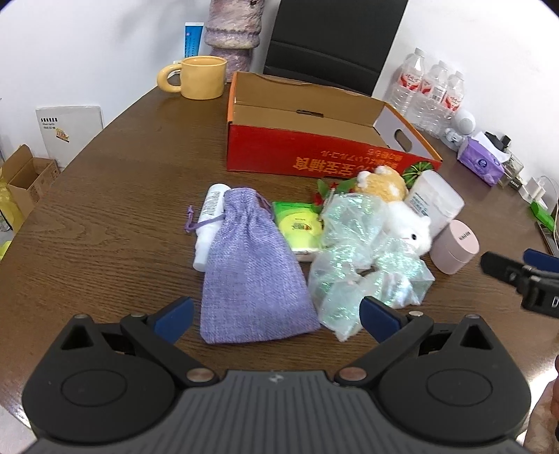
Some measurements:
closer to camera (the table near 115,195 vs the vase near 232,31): the table
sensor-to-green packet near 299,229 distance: 26.1 centimeters
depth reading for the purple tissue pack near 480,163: 52.7 centimeters
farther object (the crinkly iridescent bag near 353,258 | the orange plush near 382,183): the orange plush
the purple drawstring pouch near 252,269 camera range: 21.9 centimeters
